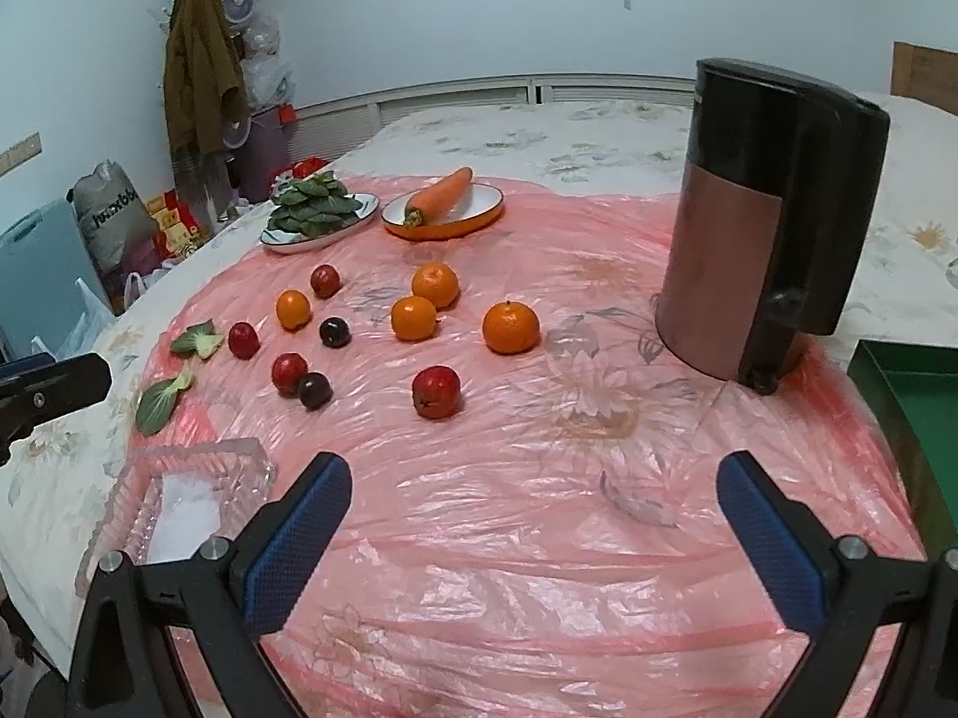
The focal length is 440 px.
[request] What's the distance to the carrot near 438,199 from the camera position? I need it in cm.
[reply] About 54.5 centimeters from the camera.
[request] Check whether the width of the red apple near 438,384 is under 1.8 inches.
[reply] Yes.
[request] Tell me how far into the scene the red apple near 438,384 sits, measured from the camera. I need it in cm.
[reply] 28.0 centimeters, roughly.
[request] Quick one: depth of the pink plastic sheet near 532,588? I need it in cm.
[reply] Estimated at 17.9 centimeters.
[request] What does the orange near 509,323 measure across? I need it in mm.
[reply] About 45 millimeters, judging by the image.
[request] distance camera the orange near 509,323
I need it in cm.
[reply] The orange near 509,323 sits about 33.7 centimeters away.
